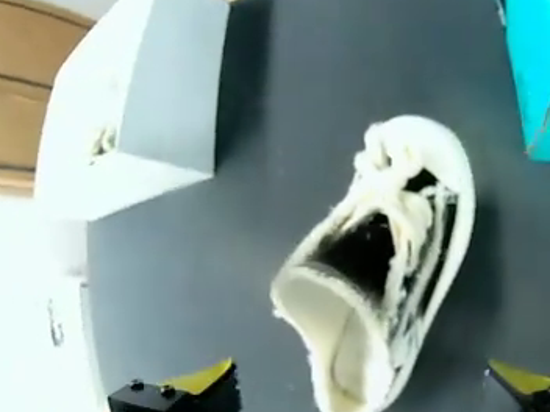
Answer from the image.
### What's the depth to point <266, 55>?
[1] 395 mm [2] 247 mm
1

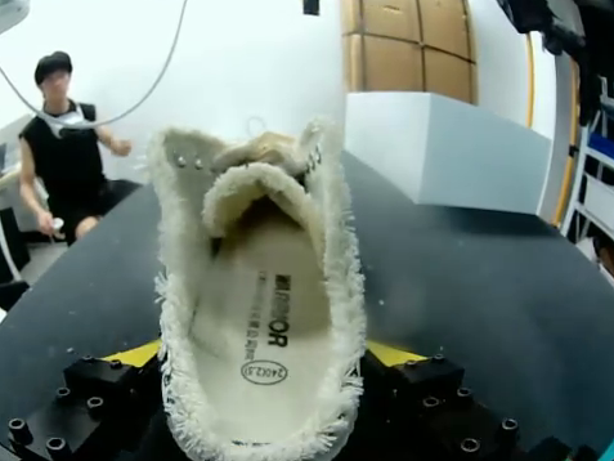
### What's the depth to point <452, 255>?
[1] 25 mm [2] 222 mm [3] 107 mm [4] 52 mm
2

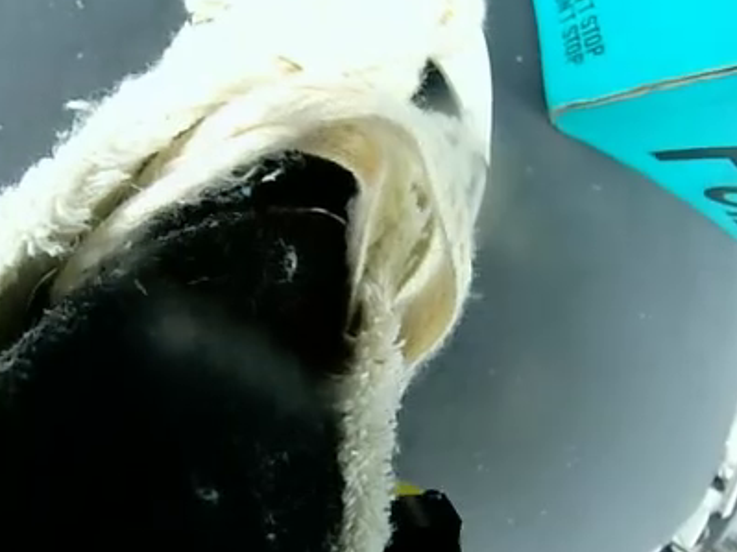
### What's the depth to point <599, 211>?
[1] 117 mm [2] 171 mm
2

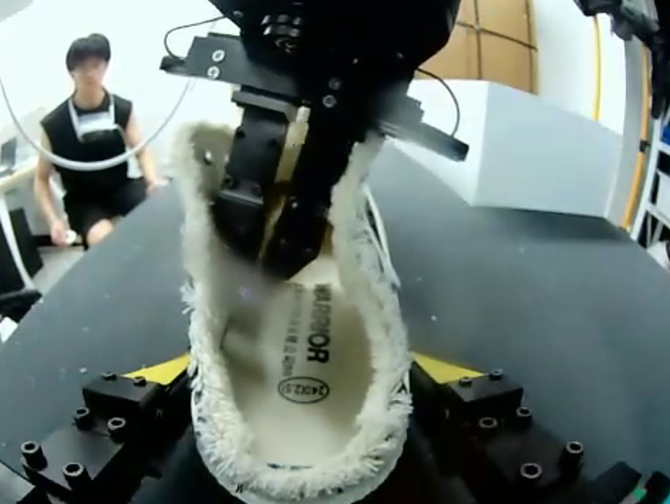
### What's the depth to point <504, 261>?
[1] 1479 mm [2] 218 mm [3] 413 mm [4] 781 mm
2

